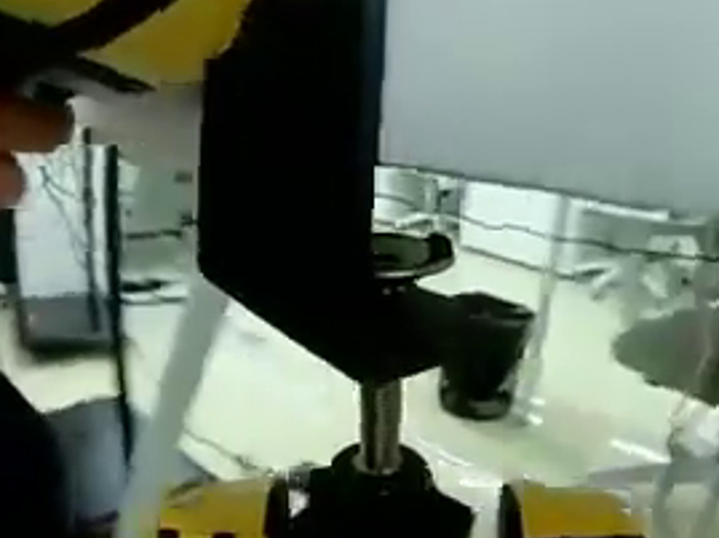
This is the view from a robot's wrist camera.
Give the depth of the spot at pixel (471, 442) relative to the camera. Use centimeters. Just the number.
134.6

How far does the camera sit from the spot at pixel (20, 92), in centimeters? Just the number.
12.4

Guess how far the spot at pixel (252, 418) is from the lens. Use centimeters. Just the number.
138.0

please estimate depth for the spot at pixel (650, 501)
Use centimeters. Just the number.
101.6

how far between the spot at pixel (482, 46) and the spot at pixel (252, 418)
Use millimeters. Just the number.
1420

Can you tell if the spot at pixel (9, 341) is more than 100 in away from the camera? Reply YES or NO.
NO

